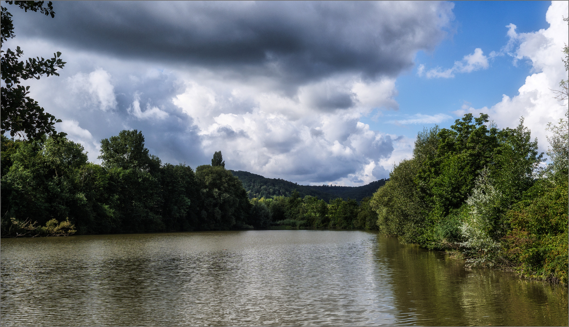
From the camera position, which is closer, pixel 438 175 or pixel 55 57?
pixel 55 57

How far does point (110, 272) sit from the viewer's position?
21.6 metres

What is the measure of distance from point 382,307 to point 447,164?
24.3 meters

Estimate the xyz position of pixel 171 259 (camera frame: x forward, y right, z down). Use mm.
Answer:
(28391, -8520, 7265)

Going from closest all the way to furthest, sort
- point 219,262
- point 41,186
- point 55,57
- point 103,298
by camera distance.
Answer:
1. point 55,57
2. point 103,298
3. point 219,262
4. point 41,186

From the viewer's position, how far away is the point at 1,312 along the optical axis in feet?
41.3

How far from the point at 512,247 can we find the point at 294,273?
37.3 ft

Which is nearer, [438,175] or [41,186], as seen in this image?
[438,175]

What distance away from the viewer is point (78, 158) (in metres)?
63.7

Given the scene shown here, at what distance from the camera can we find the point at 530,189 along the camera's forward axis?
66.1ft

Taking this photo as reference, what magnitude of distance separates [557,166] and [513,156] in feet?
16.0

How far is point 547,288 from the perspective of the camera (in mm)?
15859

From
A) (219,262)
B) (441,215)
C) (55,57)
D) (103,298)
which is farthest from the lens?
(441,215)

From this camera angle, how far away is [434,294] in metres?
15.3

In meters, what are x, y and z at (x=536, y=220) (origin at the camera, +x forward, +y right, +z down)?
(16.72, 11.17, 2.55)

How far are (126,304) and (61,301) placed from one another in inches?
106

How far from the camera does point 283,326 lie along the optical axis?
10.9 meters

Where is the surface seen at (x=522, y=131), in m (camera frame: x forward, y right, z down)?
(27.89, 17.60, -2.39)

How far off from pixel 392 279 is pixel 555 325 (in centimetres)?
860

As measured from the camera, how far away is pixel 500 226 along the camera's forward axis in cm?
2106

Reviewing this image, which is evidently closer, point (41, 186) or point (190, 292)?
point (190, 292)

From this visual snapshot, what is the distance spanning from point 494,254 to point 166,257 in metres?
23.4

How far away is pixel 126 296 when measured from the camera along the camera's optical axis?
15094mm
